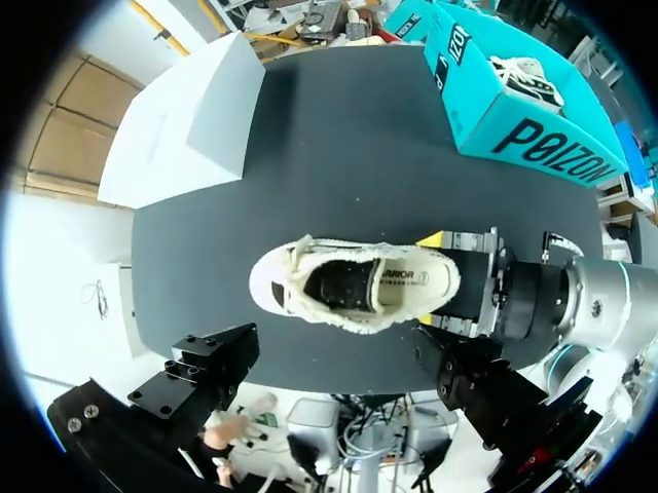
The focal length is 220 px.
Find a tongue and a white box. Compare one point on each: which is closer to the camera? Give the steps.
Tongue: pixel (341, 285), depth ≈ 23.0 cm
White box: pixel (181, 138), depth ≈ 19.0 cm
Comparison: 19.0 < 23.0
Closer to the camera: white box
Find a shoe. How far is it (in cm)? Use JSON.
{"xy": [362, 288], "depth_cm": 21.6}
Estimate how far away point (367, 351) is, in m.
0.283
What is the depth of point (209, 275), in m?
0.332
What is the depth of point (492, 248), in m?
0.193
